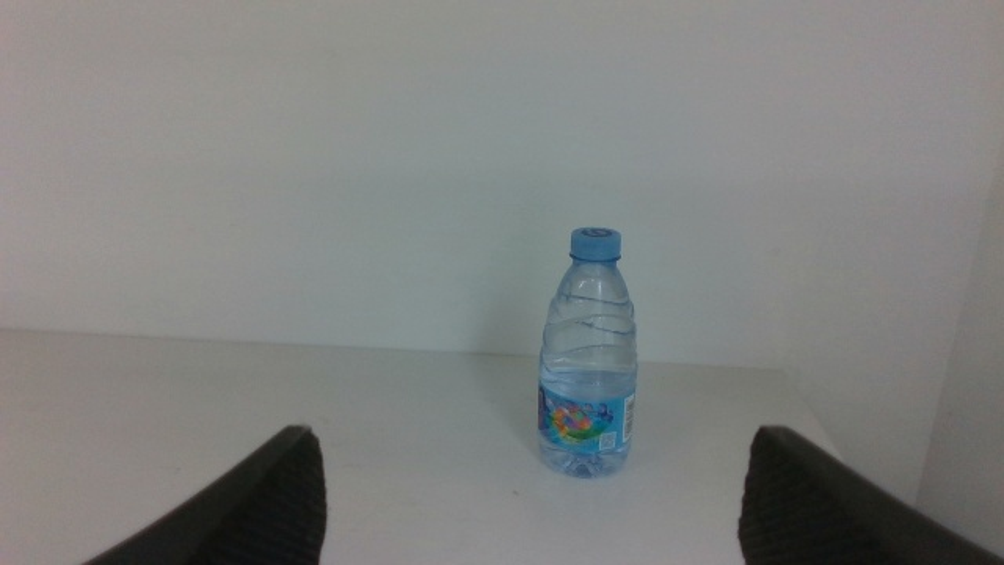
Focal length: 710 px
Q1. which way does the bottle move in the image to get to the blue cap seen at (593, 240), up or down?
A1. up

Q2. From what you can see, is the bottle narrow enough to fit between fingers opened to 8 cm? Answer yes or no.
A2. yes

